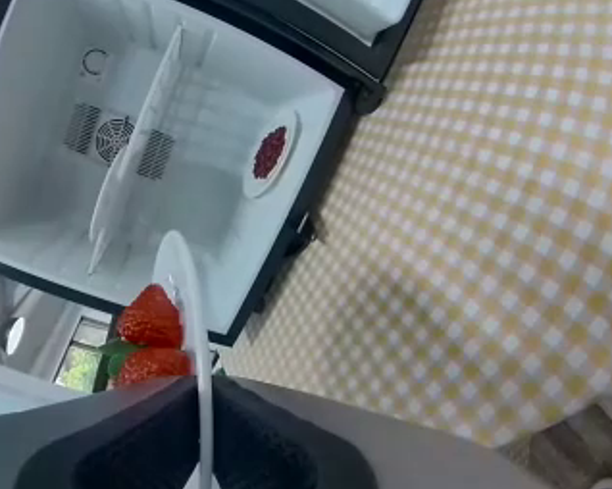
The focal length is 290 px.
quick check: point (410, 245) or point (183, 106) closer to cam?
point (410, 245)

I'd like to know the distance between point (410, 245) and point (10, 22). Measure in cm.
approximately 50.0 cm

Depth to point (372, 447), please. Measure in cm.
approximately 7.1 cm

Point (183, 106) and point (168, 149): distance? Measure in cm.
approximately 8.3 cm

